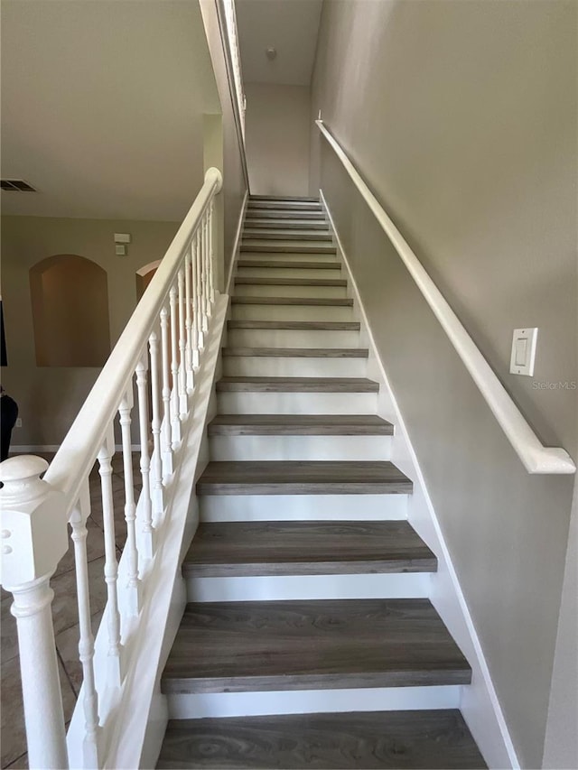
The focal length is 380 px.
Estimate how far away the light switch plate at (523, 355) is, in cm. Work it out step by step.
Edges: (526, 328), (521, 376)
True size ≈ 11.0 cm
Size in the image = √((526 − 521)² + (376 − 328)²) = 48 px
Depth = focal length × true size / size in the image = 380 × 11.0 / 48 = 87.1 cm
